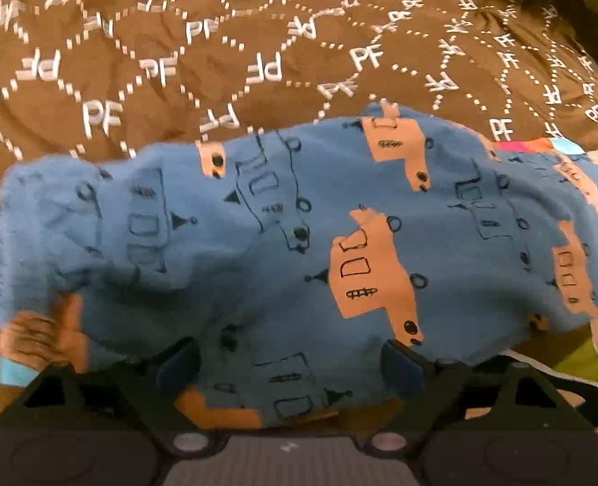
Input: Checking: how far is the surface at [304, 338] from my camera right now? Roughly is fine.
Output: About 6in from the camera.
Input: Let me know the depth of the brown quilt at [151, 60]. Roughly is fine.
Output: Approximately 9in.
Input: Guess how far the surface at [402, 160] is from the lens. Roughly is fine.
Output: That's 8in.
